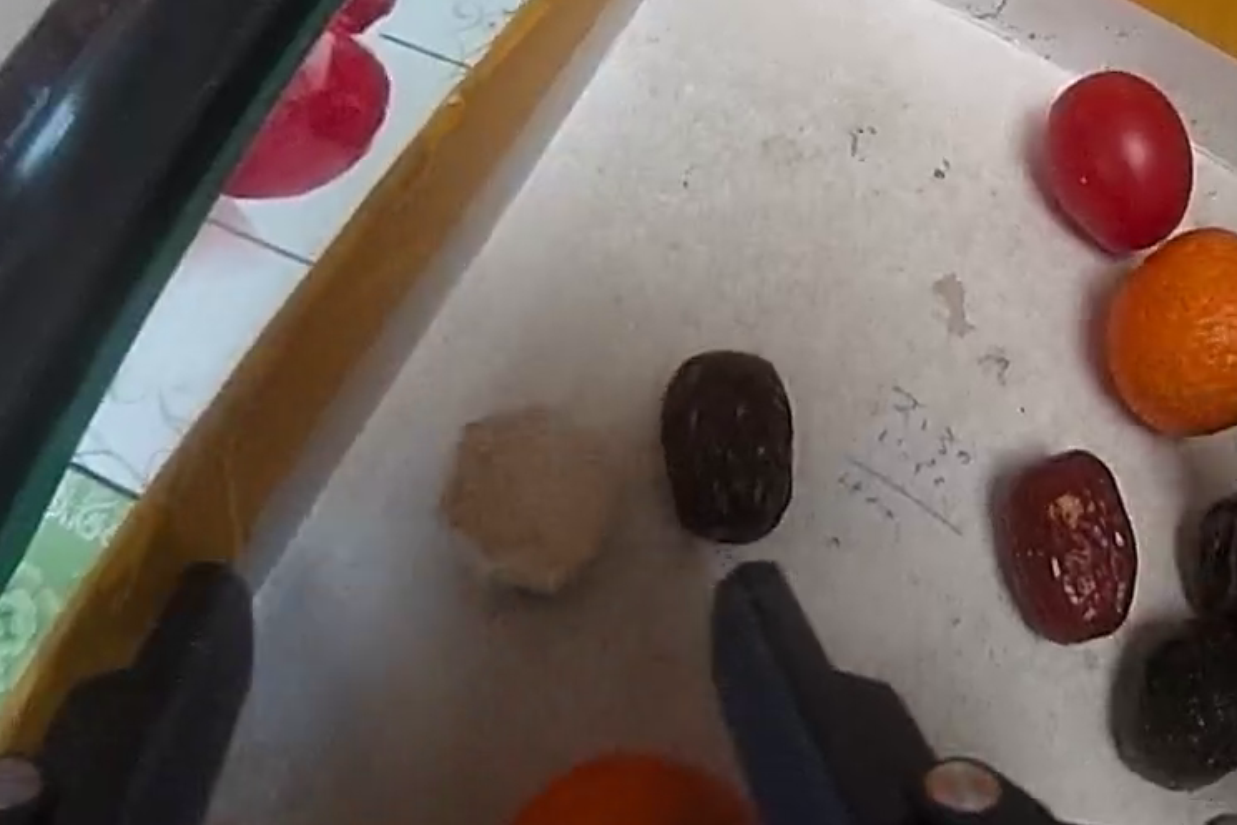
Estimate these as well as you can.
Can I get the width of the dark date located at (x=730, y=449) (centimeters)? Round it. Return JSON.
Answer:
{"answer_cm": 2}
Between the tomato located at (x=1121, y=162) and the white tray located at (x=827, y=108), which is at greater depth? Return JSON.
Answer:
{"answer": "white tray"}
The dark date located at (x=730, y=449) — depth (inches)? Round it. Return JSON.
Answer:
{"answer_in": 5}
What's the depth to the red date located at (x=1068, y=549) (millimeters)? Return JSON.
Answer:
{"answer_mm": 129}
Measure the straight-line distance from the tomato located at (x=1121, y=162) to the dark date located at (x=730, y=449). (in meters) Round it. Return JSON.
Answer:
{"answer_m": 0.09}
